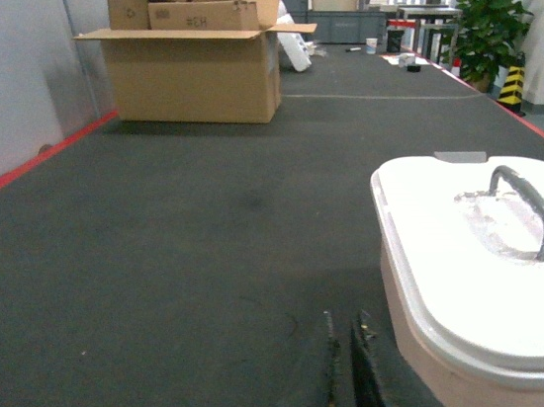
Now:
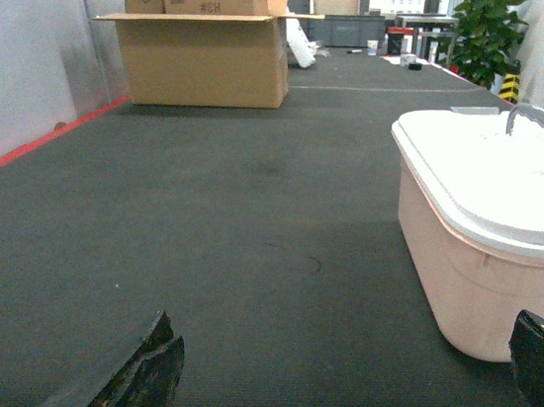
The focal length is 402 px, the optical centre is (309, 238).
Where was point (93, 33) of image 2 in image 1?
[78, 49]
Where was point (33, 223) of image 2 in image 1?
[5, 273]
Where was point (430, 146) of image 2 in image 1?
[405, 214]
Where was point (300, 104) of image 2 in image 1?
[292, 117]
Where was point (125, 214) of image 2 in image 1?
[100, 261]
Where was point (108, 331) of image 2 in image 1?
out of view
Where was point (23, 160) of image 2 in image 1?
[3, 193]
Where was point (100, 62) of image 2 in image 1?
[87, 78]
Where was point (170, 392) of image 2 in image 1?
on the gripper
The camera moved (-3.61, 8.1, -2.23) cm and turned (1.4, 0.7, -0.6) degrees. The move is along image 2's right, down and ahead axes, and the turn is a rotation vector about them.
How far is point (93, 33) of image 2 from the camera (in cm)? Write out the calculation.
In image 1: (78, 49)
Lens distortion: small
Corrected for the turn = (78, 49) rotated by (-1.4, -0.7, 0.6) degrees = (76, 57)
Disparity in y = 57 − 33 = 24 px
Pixels from centre = 57 − 238 = -181 px
Depth = (focal length × move down − pixels from centre × move ahead) ÷ disparity = (402 × 8.1 − (-181) × (-2.23)) ÷ 24 = (3256.2 − 403.63) ÷ 24 = 2852.57 ÷ 24 = 118.9 cm
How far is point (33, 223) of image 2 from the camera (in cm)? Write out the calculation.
In image 1: (5, 273)
Lens distortion: small
Corrected for the turn = (5, 273) rotated by (-1.4, -0.7, 0.6) degrees = (-4, 280)
Disparity in y = 280 − 223 = 57 px
Pixels from centre = 280 − 238 = 42 px
Depth = (focal length × move down − pixels from centre × move ahead) ÷ disparity = (402 × 8.1 − 42 × (-2.23)) ÷ 57 = (3256.2 − (-93.66)) ÷ 57 = 3349.86 ÷ 57 = 58.8 cm
